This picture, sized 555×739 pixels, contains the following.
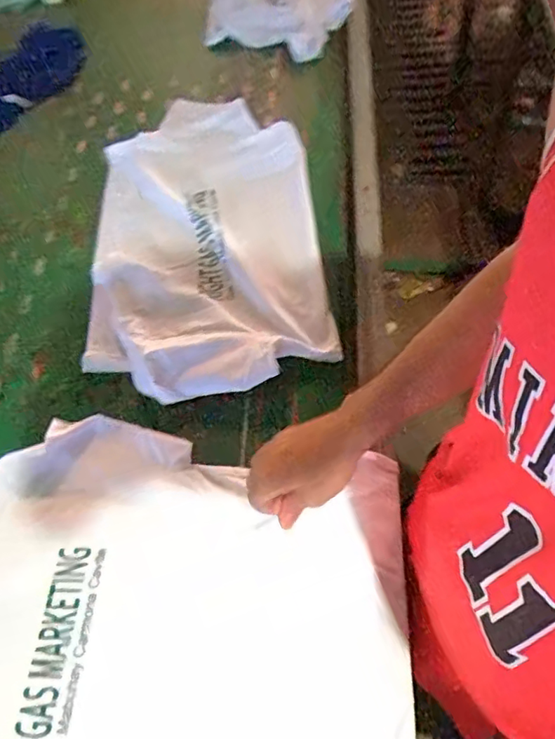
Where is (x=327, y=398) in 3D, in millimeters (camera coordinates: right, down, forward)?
(67, 40, 751)

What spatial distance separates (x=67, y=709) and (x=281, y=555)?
0.25 meters

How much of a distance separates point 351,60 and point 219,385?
0.79 metres

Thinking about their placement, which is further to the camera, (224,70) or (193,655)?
(224,70)

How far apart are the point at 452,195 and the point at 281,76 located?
16.86 inches

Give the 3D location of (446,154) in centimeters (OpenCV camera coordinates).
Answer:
(26.9, -34.0, 89.4)

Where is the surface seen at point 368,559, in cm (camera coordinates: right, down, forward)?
(9.5, 20.1, 57.9)

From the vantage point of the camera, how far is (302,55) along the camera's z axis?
1124mm

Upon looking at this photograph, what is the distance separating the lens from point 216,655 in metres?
0.55

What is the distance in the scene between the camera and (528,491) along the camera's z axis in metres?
0.32

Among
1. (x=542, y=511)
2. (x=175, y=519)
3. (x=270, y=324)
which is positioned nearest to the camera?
(x=542, y=511)

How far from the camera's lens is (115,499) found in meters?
0.65

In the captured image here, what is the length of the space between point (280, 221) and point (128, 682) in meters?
0.67

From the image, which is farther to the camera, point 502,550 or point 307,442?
point 307,442

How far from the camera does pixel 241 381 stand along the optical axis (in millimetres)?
719

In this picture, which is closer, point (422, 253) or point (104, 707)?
point (104, 707)

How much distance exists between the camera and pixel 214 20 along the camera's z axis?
118.8 cm

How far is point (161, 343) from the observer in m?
0.75

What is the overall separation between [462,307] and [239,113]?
0.69 metres

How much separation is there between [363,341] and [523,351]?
524 millimetres

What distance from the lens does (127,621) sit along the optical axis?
1.863ft

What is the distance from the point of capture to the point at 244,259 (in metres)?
0.86

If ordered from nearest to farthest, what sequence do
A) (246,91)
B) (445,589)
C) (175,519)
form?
(445,589) → (175,519) → (246,91)
